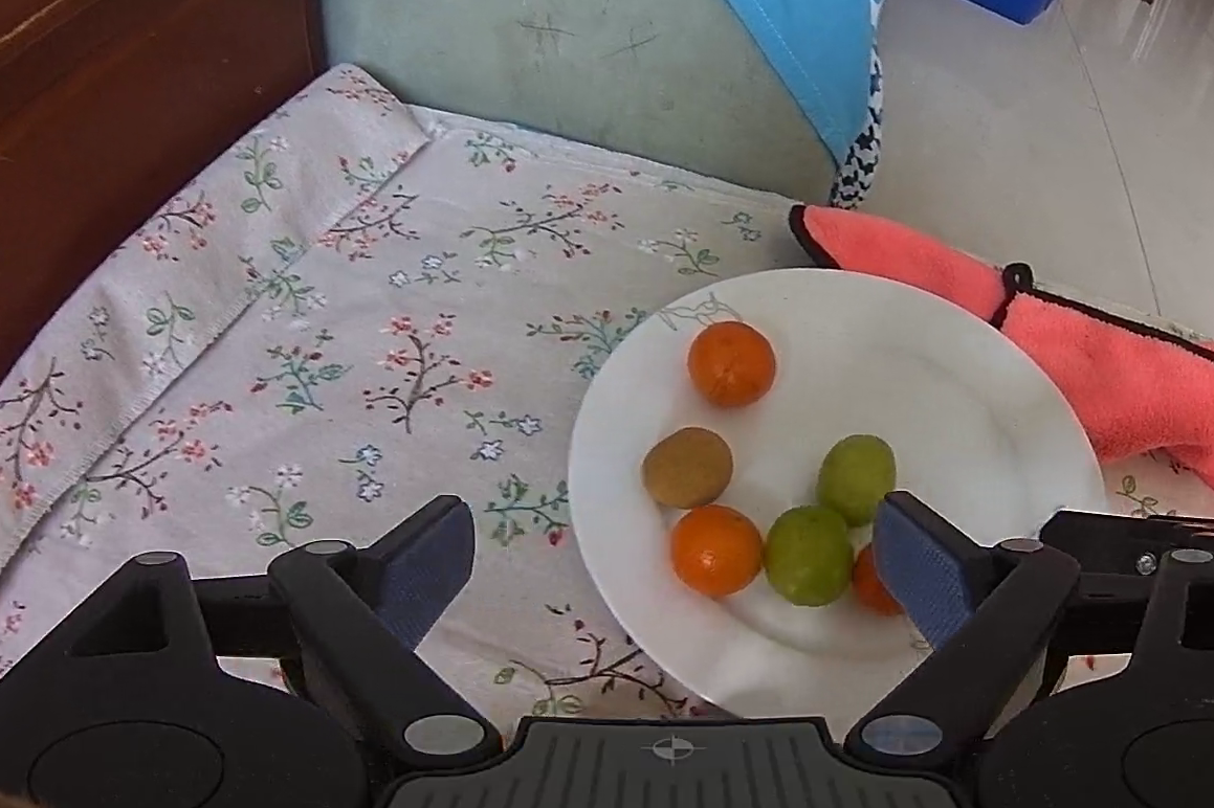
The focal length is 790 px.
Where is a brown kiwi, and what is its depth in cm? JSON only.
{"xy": [688, 467], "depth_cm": 26.0}
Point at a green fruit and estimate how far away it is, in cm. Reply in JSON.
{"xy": [808, 555], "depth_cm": 23.9}
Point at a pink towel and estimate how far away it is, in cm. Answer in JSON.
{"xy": [1145, 371], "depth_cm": 30.3}
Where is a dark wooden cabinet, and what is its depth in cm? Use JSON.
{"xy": [47, 87], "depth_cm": 22.3}
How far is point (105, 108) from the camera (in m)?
0.260
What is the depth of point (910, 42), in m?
1.405
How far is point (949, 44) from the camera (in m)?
1.425
